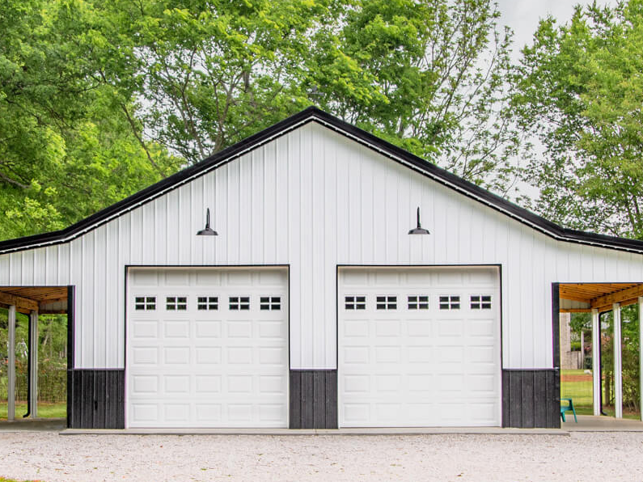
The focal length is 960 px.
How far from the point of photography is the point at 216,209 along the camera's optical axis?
15949 millimetres

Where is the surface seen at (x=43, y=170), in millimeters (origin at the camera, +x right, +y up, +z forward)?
(-7205, 1835, 24711)

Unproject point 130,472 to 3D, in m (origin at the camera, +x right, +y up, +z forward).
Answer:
(-2.18, -2.64, 11.03)

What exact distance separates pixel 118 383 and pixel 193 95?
1448 cm

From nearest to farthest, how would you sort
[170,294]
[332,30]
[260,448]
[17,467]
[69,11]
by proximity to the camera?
[17,467] → [260,448] → [170,294] → [69,11] → [332,30]

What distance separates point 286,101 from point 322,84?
1.82 m

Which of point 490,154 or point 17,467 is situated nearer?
point 17,467

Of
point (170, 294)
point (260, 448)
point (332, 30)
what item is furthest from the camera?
point (332, 30)

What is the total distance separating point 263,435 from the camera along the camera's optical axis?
1503cm

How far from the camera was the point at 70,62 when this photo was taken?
23718 millimetres

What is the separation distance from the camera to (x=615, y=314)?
19.3 metres

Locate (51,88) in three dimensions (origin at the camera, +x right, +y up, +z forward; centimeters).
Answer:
(-661, 373, 2327)

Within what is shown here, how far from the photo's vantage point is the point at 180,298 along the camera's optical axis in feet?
52.4

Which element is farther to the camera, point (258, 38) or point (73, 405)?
point (258, 38)

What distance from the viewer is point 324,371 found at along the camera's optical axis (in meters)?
15.7

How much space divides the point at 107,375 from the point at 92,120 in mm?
13536

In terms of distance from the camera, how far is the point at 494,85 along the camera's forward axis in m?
31.7

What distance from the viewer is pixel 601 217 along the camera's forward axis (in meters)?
27.8

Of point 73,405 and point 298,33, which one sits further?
point 298,33

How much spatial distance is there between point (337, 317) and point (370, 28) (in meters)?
15.8

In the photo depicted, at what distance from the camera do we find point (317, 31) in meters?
30.2

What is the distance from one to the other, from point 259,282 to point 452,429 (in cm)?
395

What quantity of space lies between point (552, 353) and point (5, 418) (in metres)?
12.7
